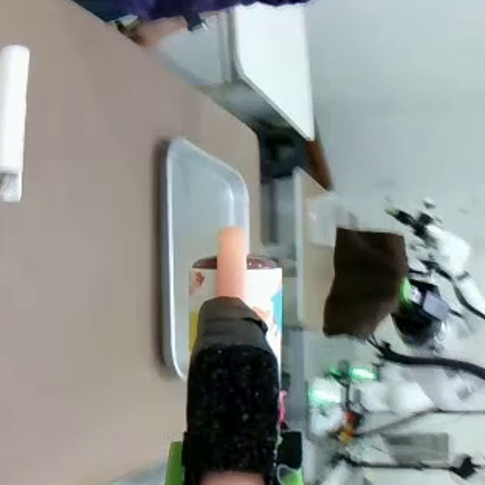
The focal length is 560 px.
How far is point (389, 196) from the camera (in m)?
3.50
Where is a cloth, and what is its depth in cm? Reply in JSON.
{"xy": [369, 259], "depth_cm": 73.3}
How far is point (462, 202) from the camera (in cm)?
325.9
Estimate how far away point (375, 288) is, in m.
0.73
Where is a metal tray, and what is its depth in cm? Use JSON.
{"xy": [205, 194], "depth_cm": 89.7}
